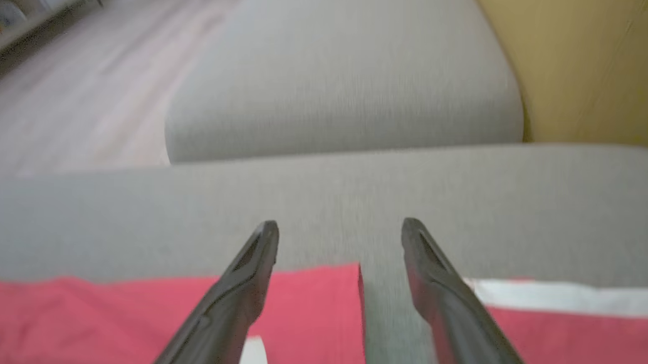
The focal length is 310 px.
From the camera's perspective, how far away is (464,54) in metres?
0.46

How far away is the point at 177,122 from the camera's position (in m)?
0.49

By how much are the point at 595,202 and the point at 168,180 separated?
393 millimetres

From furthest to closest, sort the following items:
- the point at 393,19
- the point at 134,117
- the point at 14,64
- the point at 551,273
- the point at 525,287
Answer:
1. the point at 14,64
2. the point at 134,117
3. the point at 393,19
4. the point at 551,273
5. the point at 525,287

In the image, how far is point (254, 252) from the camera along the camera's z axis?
0.09 metres

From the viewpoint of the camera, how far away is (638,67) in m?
0.30

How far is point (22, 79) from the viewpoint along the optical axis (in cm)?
170.5

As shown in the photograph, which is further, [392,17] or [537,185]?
[392,17]

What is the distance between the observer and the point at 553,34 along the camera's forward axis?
38.3 cm

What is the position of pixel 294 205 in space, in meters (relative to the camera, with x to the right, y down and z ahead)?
(-0.026, 0.021, 0.276)

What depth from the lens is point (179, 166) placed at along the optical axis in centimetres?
34.1

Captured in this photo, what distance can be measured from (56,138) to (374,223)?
56.43 inches

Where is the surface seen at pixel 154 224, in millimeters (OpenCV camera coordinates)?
(-154, 39, 283)

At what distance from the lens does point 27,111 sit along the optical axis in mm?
1406

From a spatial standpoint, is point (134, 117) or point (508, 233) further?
point (134, 117)

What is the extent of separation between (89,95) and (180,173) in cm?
143.6

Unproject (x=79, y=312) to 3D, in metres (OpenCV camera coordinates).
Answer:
(-0.172, 0.092, 0.212)

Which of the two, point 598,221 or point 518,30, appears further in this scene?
point 518,30

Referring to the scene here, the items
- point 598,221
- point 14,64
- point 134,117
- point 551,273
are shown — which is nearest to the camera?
point 551,273

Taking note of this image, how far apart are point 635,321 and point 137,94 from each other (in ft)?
5.10

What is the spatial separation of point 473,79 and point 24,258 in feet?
1.79

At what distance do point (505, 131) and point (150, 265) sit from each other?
17.57 inches

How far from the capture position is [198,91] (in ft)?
1.66
